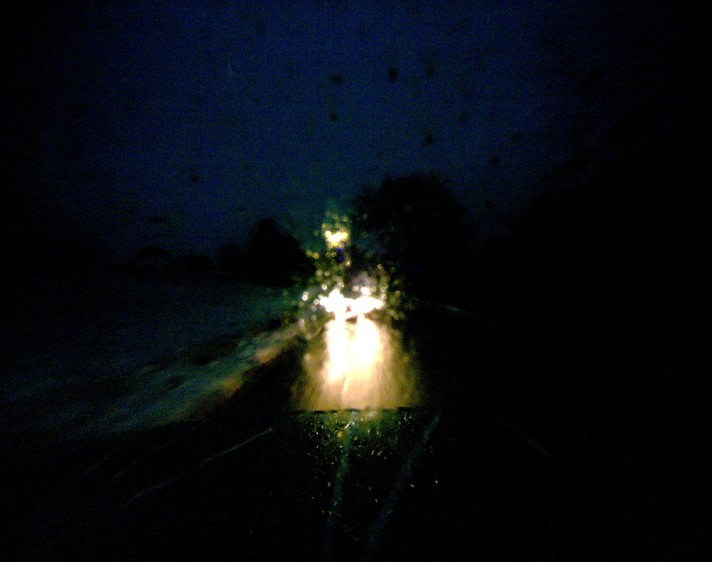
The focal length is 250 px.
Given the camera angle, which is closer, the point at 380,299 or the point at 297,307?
the point at 297,307

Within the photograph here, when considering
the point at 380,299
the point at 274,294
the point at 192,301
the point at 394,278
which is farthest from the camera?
the point at 394,278

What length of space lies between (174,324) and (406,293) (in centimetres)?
2909

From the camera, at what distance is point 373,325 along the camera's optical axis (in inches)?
373

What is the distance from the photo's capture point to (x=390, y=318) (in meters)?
11.3

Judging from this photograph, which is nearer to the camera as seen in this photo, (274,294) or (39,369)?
(39,369)

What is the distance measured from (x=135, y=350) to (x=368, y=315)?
839 cm

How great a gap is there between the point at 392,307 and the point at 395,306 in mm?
723

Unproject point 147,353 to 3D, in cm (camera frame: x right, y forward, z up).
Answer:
(-541, 643, -180)

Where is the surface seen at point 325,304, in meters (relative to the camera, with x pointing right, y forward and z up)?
(-2.42, 18.99, -1.55)

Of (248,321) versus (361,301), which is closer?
(361,301)

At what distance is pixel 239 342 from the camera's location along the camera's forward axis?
7622mm

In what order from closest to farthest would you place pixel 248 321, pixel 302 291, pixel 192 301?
pixel 248 321, pixel 192 301, pixel 302 291

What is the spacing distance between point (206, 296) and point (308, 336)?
63.4ft

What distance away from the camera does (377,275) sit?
2894 inches

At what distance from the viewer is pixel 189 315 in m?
12.6

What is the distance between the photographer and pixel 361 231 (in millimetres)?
35864

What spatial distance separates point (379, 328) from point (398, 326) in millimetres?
907

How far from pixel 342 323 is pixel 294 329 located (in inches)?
84.4

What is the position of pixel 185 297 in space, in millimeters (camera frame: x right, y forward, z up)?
(-14361, 20920, -1163)

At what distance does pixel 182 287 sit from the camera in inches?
1257

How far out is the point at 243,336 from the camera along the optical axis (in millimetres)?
8360

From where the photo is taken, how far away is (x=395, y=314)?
41.4ft
